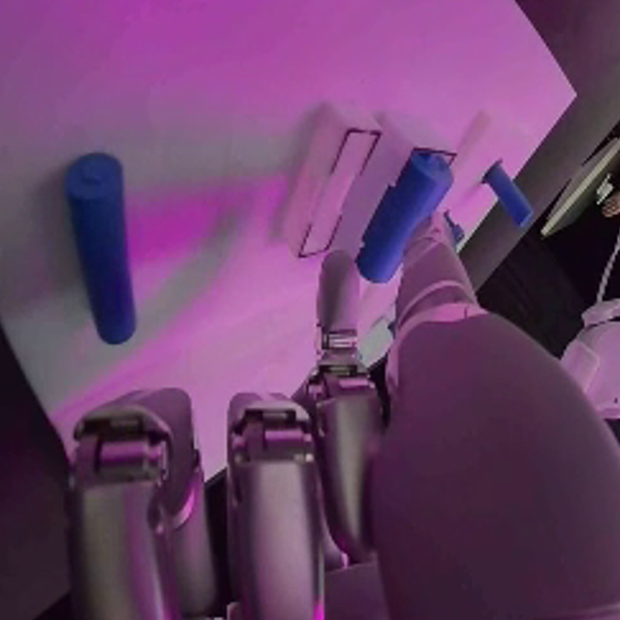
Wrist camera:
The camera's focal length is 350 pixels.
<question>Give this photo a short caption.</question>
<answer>Robot hand above a pink-lit table</answer>
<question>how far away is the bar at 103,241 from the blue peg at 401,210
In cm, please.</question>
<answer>11.5 centimetres</answer>
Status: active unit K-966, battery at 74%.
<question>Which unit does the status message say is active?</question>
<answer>K-966</answer>
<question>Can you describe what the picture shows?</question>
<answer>A metallic robot hand reaches over a pale table under pink light, with blue cylinders and white box-like objects on it.</answer>
